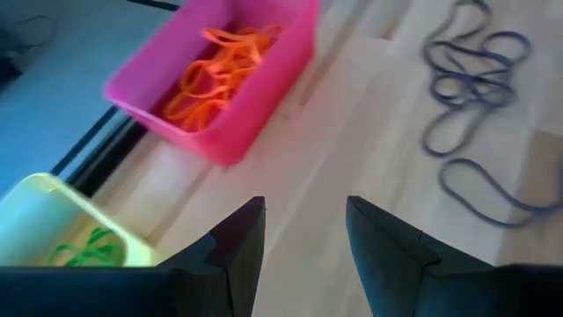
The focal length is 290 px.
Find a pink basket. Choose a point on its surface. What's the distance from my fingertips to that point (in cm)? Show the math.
Where the fingertips would meet: pixel (309, 210), depth ≈ 11.0 cm
Pink basket: pixel (142, 87), depth ≈ 27.4 cm
Forward = object depth - fingertip depth = 27.4 - 11.0 = 16.4 cm
Right of the fingertips ≈ -14.7 cm
Down from the fingertips ≈ -9.0 cm
Total distance = √(forward² + right² + down²) = √(16.4² + (-14.7)² + (-9.0)²) = 23.8 cm
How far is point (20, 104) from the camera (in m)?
1.853
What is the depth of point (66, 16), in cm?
233.8
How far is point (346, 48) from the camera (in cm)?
30.1
